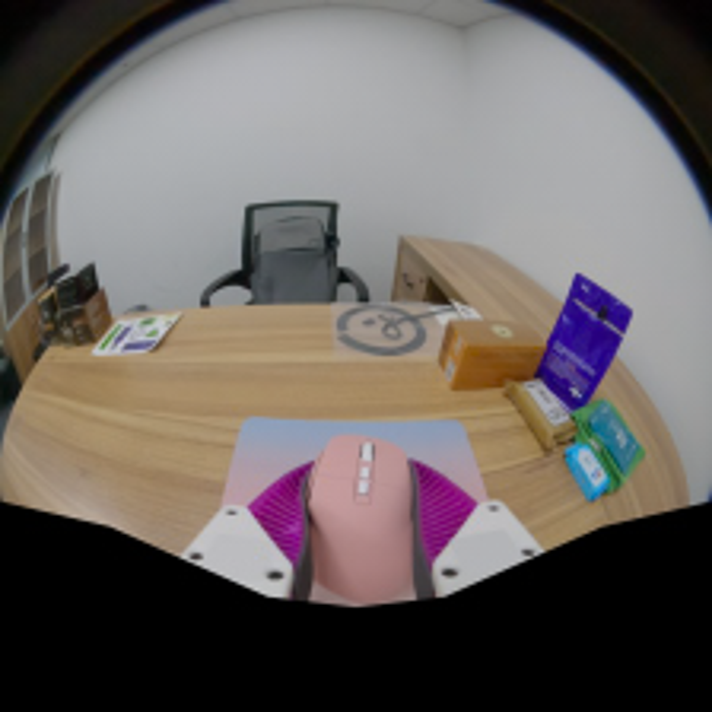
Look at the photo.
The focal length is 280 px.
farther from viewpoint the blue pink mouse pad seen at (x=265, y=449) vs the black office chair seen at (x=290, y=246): The black office chair.
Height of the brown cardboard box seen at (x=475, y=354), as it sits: 7.6 cm.
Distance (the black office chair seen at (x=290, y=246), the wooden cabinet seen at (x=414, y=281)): 51.7 cm.
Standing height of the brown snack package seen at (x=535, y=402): 3.0 cm.
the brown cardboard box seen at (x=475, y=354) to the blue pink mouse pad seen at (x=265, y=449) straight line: 28.4 cm.
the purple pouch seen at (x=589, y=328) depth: 31.2 cm.
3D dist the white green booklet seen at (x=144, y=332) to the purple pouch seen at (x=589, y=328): 80.4 cm.
